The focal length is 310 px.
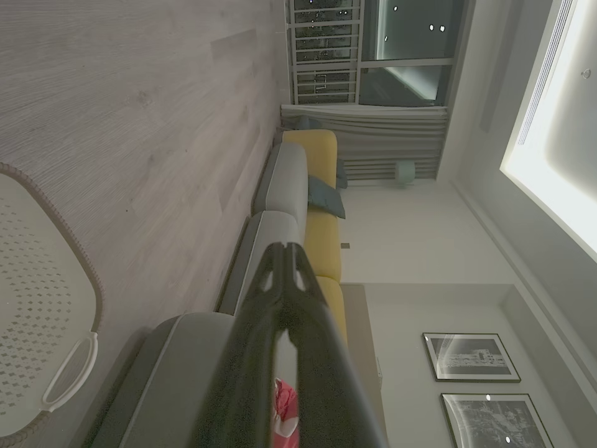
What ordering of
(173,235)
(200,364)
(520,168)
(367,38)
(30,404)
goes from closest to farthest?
(30,404)
(200,364)
(173,235)
(520,168)
(367,38)

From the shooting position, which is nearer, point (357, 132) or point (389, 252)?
point (389, 252)

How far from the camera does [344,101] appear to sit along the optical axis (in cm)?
426.9

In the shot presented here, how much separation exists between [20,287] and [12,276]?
0.071 ft

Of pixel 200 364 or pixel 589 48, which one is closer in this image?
pixel 200 364

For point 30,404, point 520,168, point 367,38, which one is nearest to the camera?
point 30,404

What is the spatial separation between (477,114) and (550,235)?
1896 millimetres

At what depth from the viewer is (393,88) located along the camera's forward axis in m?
4.286

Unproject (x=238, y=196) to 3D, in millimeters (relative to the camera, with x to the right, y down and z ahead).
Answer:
(-376, -169, 1883)

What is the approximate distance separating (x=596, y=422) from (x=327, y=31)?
4.466m

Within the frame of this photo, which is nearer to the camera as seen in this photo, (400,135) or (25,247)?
(25,247)

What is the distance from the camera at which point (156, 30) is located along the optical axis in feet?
2.976

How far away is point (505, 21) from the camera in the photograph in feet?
10.835

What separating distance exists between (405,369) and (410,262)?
1033 mm

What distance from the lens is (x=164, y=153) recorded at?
977mm

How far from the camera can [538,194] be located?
9.744 feet

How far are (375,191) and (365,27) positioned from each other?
2131 millimetres

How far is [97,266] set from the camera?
67.5 cm

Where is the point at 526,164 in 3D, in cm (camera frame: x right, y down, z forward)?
(254.9, -66.6, 337.3)

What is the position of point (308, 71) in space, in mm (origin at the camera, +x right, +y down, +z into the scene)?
(122, -2042, 4012)

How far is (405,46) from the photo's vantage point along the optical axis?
3988 mm

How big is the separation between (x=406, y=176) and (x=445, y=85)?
1367 millimetres

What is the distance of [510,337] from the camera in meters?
2.704
